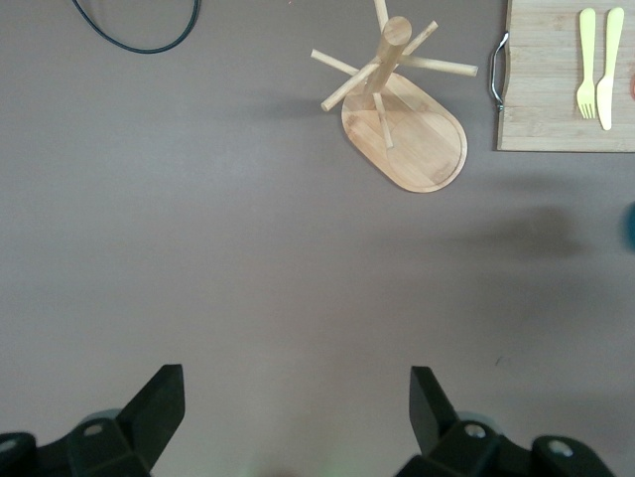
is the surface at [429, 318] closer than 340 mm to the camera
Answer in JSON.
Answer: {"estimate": false}
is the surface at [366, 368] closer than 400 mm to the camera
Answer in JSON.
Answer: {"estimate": false}
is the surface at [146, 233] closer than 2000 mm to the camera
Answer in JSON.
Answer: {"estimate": true}
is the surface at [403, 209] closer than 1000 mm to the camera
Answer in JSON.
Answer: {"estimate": true}
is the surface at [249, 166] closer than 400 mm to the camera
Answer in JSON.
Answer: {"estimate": false}
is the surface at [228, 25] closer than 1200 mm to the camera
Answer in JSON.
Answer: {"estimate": true}
